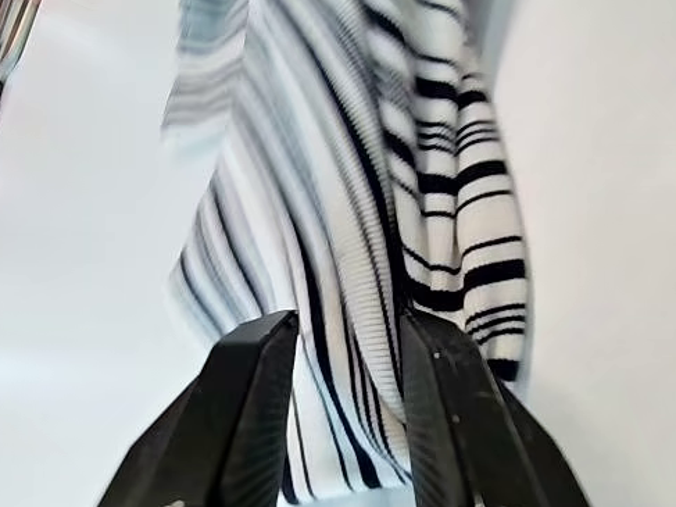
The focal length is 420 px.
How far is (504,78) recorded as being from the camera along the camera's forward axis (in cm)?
12.6

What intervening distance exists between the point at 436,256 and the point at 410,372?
35 millimetres

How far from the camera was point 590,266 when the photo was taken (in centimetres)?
9.6

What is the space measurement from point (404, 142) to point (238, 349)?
6.7 centimetres

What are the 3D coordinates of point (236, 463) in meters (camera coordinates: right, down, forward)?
(-0.015, 0.030, 0.059)

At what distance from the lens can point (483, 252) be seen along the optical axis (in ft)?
0.331

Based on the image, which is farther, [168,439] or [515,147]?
[515,147]

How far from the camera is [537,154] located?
0.114 m

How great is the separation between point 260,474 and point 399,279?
54 millimetres

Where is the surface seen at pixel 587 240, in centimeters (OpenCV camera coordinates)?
(6.0, -0.3, 9.9)

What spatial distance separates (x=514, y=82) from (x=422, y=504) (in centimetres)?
11.3

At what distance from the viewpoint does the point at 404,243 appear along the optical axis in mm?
104

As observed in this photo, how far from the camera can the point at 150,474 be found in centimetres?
5.6

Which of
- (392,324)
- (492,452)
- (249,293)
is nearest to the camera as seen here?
(492,452)

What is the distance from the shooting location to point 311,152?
11.6cm

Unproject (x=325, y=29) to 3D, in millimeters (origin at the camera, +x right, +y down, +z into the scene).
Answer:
(-3, -59, 121)

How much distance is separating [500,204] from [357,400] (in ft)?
0.197

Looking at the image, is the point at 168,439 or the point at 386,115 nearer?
the point at 168,439

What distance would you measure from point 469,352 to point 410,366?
0.014m

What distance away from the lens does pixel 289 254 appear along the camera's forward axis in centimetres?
11.7

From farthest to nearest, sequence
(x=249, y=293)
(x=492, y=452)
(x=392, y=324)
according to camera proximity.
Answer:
(x=249, y=293)
(x=392, y=324)
(x=492, y=452)

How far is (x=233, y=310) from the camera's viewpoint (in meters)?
0.141
